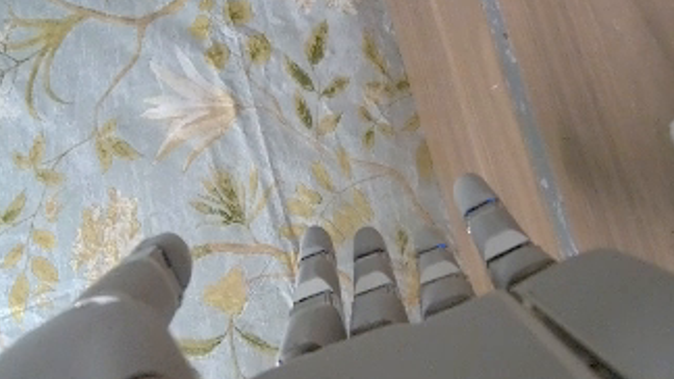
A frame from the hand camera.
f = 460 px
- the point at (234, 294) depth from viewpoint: 43.7 cm
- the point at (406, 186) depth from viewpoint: 48.1 cm
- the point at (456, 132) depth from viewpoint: 37.5 cm
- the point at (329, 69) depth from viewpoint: 50.1 cm
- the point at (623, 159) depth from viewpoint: 17.3 cm
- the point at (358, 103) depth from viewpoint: 49.5 cm
